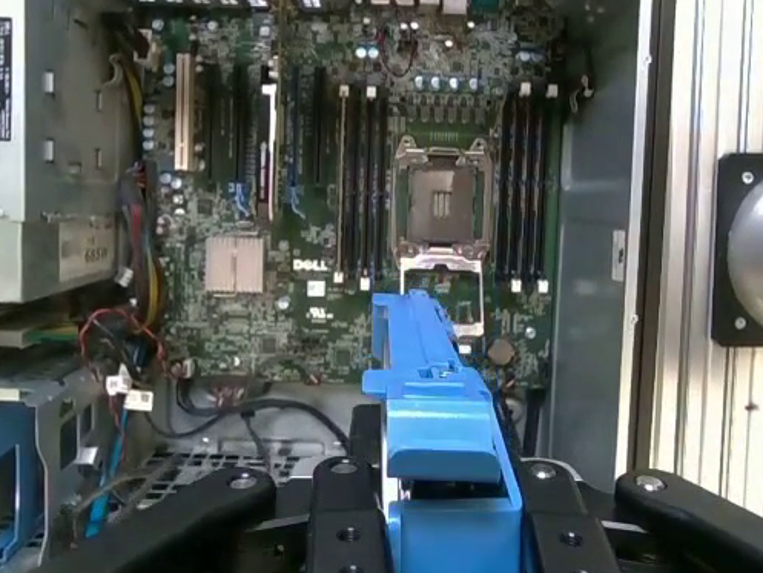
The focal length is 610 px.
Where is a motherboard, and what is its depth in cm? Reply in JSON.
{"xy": [361, 151], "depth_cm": 46.7}
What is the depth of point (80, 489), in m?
0.387
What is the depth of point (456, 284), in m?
0.478
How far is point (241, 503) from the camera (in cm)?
10.2
